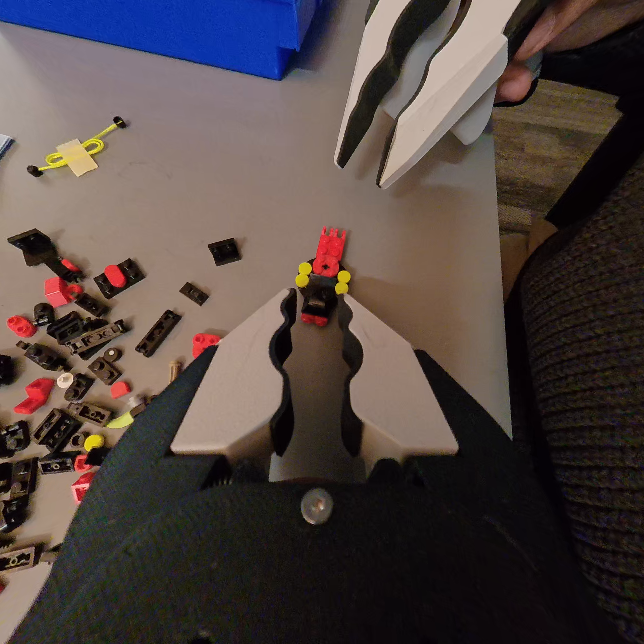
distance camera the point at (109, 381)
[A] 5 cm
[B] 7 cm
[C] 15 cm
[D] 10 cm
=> C
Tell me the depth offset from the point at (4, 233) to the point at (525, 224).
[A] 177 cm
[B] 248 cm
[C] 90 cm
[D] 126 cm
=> C
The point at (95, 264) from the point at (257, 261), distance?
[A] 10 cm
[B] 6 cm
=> A
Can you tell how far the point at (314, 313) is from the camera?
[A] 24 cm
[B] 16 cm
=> B
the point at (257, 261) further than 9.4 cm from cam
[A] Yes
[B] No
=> A
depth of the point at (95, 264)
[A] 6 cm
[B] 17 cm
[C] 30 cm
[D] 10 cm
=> B
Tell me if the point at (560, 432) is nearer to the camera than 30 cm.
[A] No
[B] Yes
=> B
